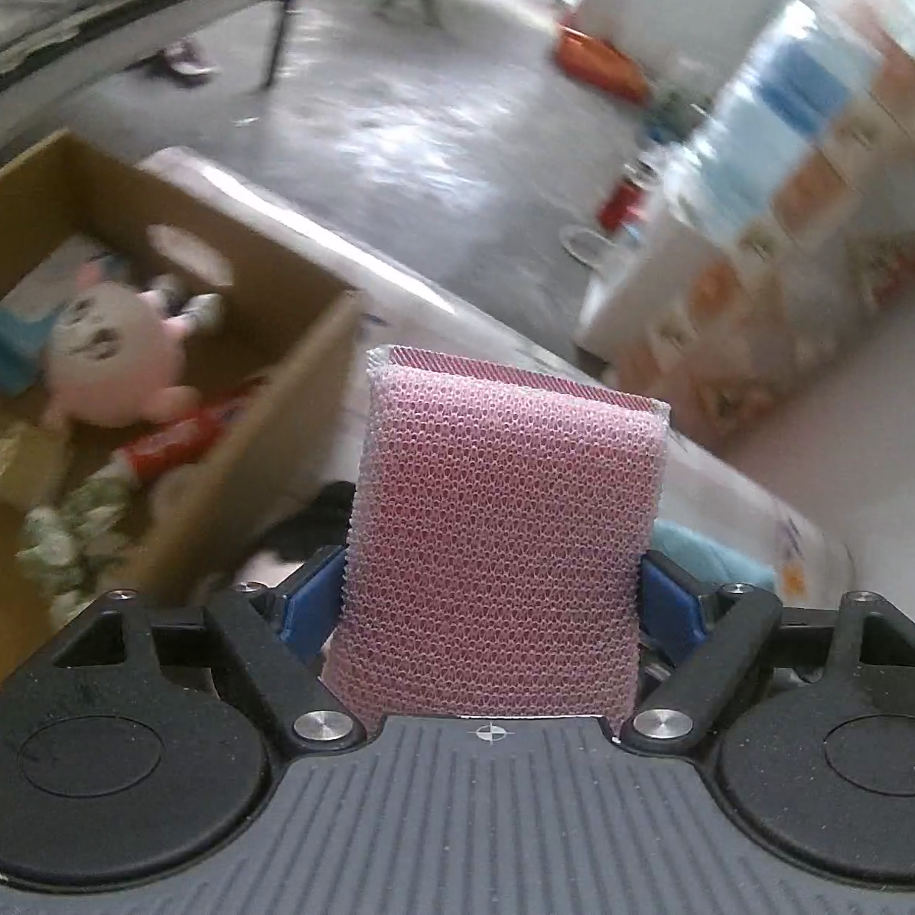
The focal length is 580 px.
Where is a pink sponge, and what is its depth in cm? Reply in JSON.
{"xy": [506, 492], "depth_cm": 12.5}
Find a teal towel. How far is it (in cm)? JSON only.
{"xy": [711, 561], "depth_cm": 34.3}
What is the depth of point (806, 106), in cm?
59.8
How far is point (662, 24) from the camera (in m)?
1.704
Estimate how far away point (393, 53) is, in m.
1.432
